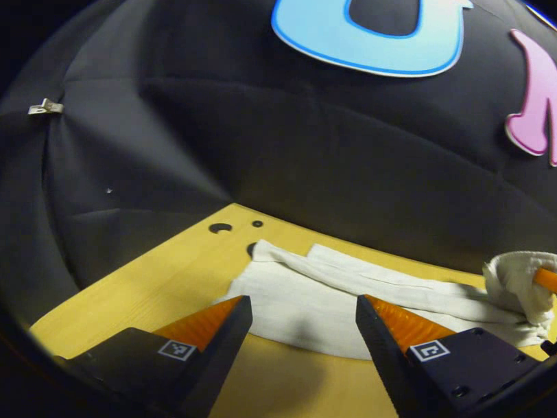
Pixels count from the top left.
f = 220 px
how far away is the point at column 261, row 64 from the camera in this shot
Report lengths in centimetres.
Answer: I'd say 25.9 cm.
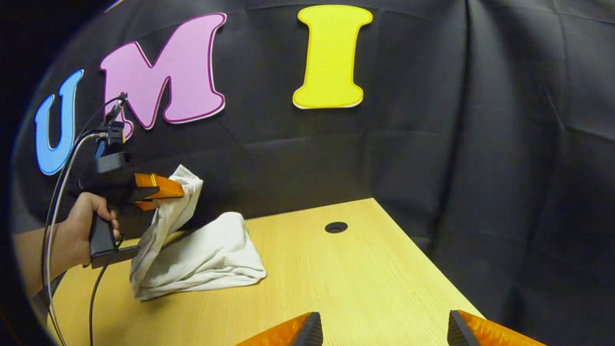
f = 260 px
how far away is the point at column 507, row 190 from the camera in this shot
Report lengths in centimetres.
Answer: I'd say 45.0 cm.
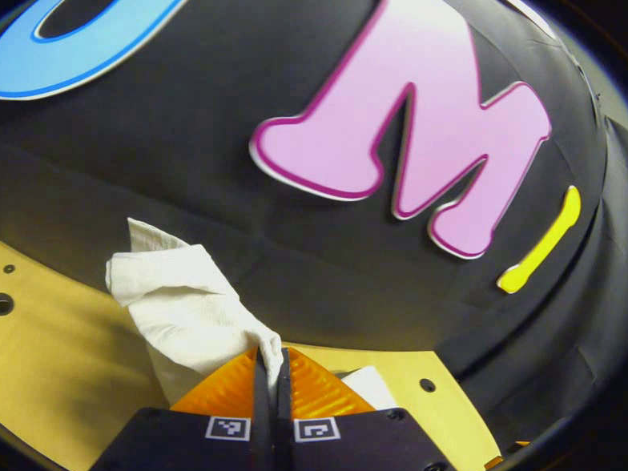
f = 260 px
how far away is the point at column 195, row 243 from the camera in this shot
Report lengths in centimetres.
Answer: I'd say 22.4 cm.
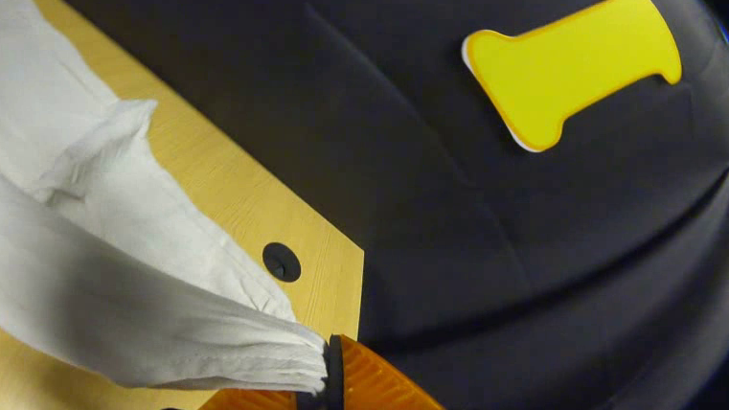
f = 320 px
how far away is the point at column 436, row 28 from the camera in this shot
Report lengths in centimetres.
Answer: I'd say 25.2 cm.
